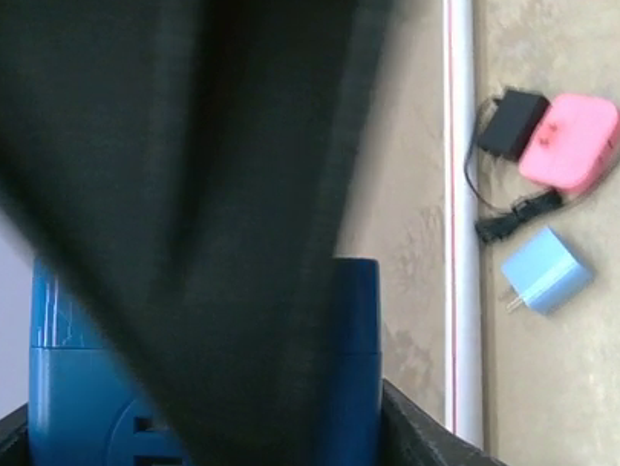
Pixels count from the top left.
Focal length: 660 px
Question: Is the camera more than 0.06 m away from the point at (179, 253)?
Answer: Yes

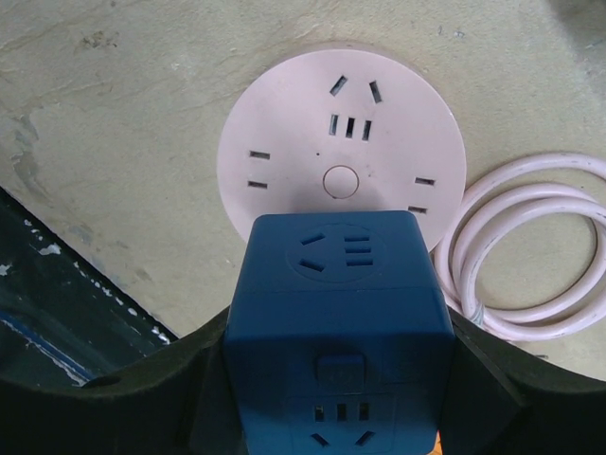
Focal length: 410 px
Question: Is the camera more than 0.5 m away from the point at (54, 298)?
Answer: No

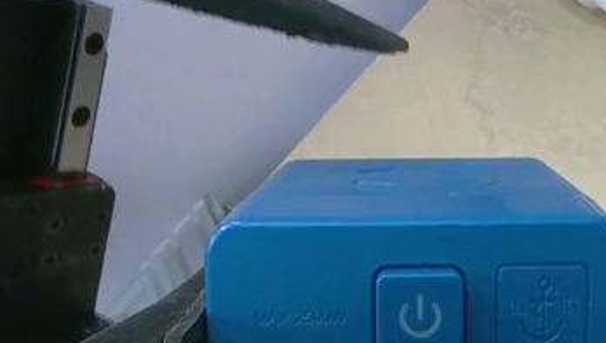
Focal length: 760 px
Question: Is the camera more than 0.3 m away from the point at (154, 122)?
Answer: Yes

